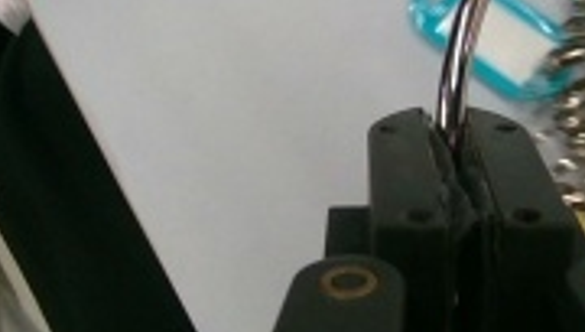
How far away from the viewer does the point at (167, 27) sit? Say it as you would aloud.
nine inches

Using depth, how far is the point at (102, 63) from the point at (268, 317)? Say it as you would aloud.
four inches

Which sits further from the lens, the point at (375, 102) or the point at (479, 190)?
the point at (375, 102)

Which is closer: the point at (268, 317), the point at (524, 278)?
the point at (524, 278)

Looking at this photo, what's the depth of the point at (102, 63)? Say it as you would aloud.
ten inches

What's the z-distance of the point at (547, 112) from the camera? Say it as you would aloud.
six inches

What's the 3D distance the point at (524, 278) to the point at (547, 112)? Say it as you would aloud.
four inches

